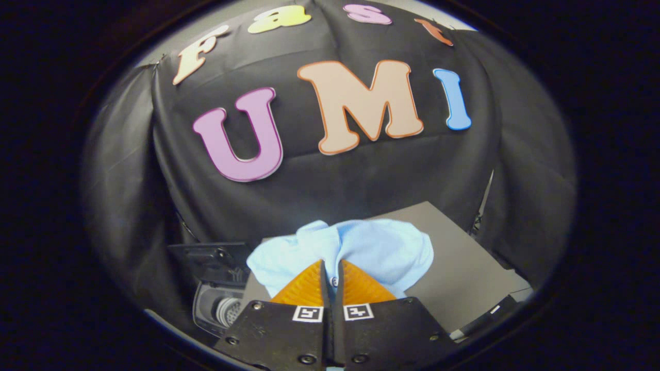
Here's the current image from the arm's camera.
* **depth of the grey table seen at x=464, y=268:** 15 centimetres
